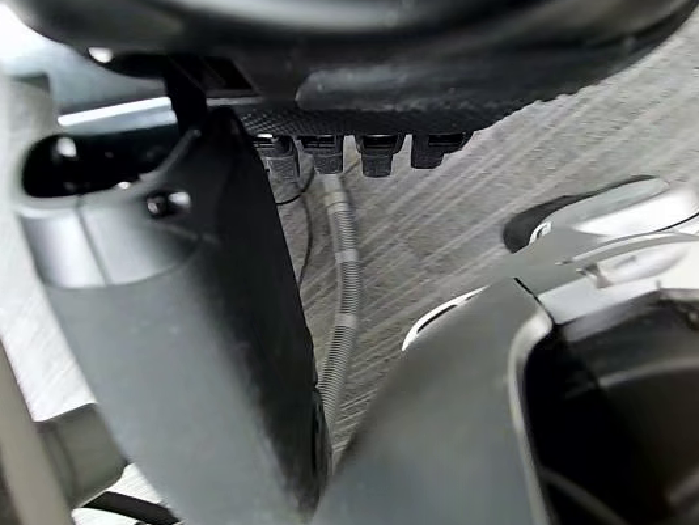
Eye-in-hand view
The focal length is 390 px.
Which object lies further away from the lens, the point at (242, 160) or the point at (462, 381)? The point at (462, 381)
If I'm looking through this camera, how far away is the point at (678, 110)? 0.507 m
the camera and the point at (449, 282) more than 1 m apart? No
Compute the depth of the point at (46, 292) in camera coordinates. 0.048 m
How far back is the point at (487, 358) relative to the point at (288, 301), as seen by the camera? 0.028 m
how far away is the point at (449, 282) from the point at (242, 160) 0.673 m
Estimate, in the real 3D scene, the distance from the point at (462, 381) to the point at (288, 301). 0.049 m
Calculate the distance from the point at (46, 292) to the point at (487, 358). 0.093 m
